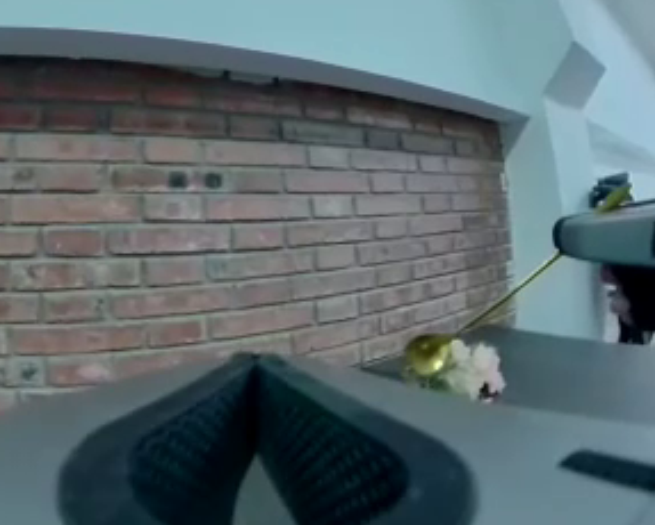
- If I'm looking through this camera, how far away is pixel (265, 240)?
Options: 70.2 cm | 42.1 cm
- 70.2 cm
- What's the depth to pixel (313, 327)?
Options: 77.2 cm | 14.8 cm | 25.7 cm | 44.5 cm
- 77.2 cm
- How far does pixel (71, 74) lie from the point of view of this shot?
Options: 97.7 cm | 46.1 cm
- 46.1 cm
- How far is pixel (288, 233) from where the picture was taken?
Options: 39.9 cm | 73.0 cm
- 73.0 cm
